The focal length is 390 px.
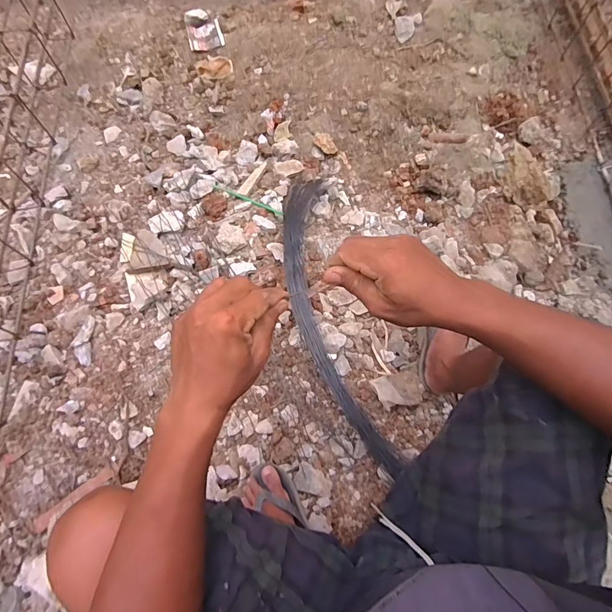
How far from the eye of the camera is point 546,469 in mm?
398

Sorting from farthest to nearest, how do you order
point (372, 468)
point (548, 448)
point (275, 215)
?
point (275, 215) > point (372, 468) > point (548, 448)

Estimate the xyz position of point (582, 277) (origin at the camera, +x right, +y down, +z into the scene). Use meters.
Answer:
(0.726, -0.074, 1.016)

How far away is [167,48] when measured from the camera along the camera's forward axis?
1.187m

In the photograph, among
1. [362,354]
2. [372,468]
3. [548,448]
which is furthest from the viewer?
[362,354]

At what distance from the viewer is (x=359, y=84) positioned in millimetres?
1105

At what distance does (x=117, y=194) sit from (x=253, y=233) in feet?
1.389

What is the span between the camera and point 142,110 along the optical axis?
1157 mm

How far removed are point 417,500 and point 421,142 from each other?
941 millimetres

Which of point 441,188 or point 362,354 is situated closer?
point 362,354

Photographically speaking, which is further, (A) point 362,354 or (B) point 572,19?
(B) point 572,19

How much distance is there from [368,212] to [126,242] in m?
0.640

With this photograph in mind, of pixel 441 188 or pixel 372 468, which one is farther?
pixel 441 188

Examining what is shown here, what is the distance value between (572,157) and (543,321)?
1.070 meters

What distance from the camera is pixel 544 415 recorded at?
391mm

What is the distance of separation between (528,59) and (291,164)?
849 millimetres

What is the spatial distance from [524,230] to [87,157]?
120.9 cm

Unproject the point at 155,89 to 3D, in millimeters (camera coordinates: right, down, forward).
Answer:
(-455, -654, 1171)

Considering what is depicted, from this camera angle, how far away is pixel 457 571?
0.403 m

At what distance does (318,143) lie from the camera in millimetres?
1068

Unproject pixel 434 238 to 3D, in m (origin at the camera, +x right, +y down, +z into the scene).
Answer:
(0.334, -0.174, 1.003)

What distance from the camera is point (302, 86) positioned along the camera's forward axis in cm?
113.2

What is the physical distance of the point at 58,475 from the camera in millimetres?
795
